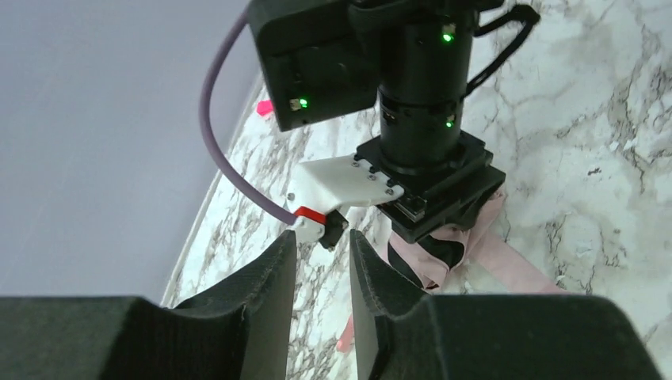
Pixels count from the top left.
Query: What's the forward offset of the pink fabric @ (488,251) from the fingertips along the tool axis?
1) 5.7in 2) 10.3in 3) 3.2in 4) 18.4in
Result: 3)
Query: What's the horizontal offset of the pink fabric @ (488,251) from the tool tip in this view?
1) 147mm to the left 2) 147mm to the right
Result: 2)
